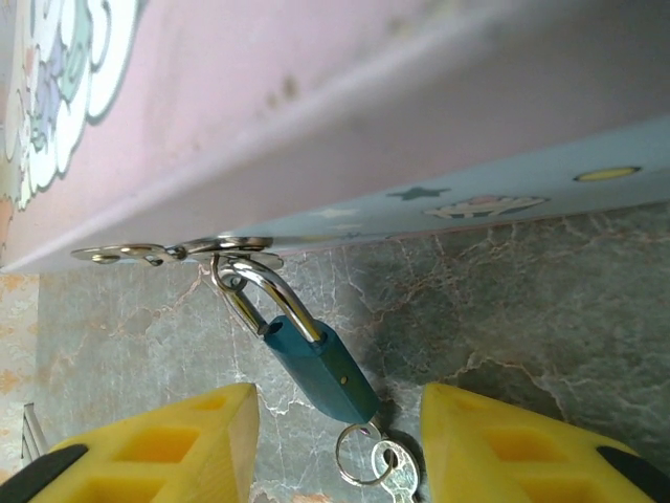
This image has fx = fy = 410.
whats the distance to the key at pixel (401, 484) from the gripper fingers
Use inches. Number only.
1.3
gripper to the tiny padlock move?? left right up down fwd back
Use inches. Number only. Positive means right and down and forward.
-0.3, -0.4, +0.3
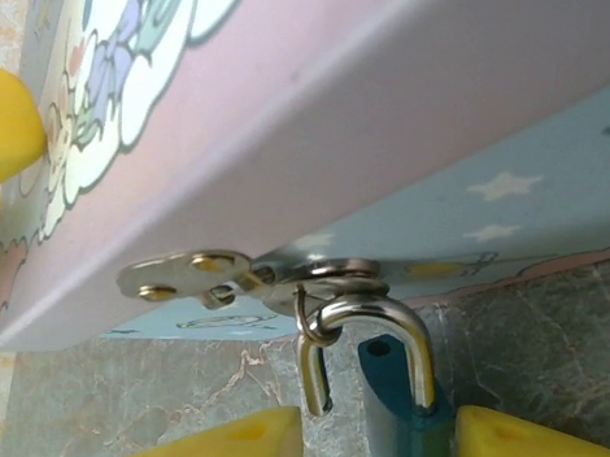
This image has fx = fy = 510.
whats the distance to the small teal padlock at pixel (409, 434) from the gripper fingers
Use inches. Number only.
0.3
